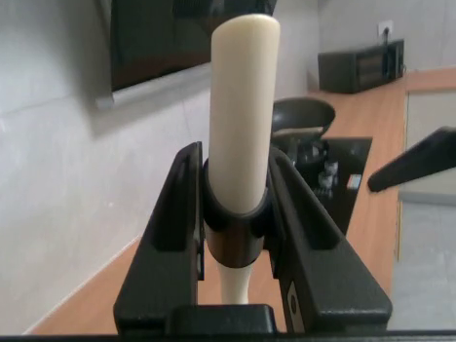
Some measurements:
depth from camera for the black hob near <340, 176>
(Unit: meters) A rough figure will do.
0.91 meters
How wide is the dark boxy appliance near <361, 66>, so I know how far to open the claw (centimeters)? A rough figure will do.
19 centimeters
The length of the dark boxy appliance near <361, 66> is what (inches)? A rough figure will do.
16 inches
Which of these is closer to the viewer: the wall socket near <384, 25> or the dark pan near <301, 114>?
the dark pan
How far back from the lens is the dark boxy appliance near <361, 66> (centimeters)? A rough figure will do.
150 centimeters
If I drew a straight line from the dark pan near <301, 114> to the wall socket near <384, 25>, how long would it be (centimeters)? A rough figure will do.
94 centimeters
